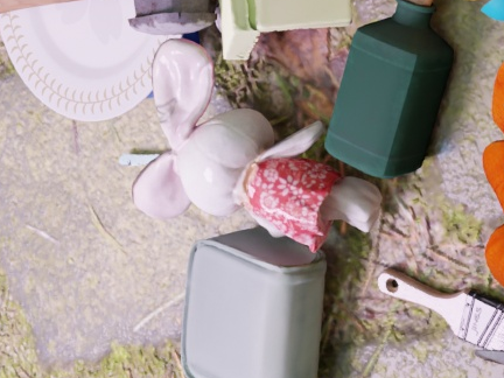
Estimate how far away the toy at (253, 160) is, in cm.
78.2
